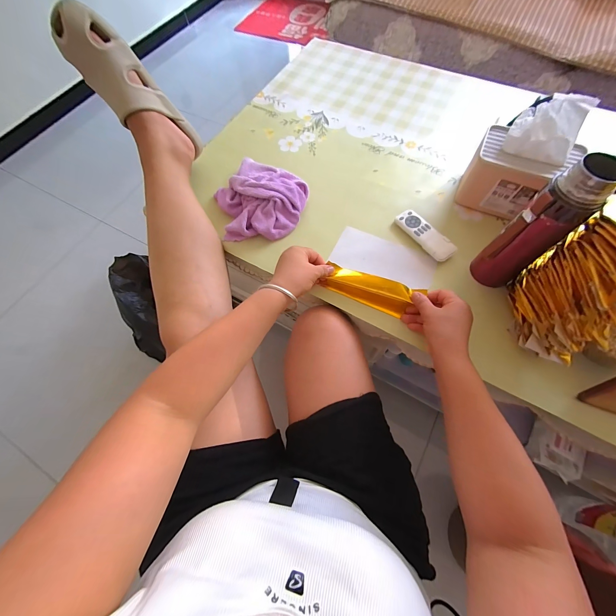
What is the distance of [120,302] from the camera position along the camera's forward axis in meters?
0.846

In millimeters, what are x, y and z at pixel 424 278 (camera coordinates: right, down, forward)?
(210, -53, 480)

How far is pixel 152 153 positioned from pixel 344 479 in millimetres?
648

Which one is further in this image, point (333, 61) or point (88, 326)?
point (88, 326)

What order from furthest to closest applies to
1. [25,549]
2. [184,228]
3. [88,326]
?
1. [88,326]
2. [184,228]
3. [25,549]

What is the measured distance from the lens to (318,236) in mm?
537

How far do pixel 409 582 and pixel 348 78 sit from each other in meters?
1.026

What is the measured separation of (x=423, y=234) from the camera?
507mm

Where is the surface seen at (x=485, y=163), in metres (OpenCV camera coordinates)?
(0.306, -0.250, 0.459)

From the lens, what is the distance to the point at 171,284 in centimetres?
46.0

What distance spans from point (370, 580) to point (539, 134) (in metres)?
0.638

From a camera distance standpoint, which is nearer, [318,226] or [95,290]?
[318,226]

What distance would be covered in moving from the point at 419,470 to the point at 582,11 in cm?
167.1

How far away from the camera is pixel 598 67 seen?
85.8cm

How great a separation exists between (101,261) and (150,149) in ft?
3.132

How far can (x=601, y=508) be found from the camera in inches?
25.18

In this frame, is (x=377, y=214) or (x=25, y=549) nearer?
(x=25, y=549)

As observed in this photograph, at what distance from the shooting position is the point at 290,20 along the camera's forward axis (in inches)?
79.38

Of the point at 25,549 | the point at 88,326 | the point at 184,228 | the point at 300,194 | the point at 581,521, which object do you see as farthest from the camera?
the point at 88,326

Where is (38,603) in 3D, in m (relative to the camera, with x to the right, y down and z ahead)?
(-0.157, 0.172, 0.155)

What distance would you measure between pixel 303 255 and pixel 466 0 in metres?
1.314

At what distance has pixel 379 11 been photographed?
103.3 cm

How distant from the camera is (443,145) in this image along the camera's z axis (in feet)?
2.039
